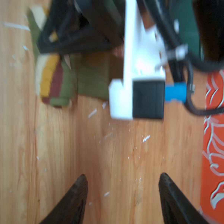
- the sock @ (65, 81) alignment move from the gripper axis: 2.6 inches left, then 1.9 inches up
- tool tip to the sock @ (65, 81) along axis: 3.2 inches
